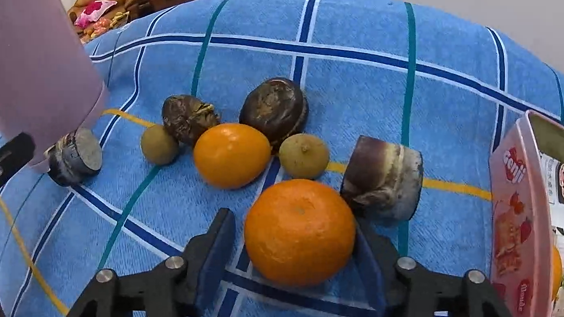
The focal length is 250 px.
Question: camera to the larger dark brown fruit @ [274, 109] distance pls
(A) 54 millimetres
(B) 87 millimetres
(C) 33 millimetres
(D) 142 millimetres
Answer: D

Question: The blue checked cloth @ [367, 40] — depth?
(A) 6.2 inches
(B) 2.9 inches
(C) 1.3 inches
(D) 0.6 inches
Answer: A

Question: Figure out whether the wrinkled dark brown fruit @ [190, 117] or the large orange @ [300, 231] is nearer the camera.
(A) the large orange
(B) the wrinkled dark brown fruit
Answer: A

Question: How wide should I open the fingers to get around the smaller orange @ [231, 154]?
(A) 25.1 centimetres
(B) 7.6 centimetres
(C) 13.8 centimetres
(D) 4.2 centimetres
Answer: D

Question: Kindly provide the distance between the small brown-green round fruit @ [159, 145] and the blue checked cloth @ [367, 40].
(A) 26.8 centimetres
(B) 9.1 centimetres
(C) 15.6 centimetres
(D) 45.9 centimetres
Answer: C

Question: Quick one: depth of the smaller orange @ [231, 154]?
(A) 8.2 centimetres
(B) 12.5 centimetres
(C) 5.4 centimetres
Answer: B

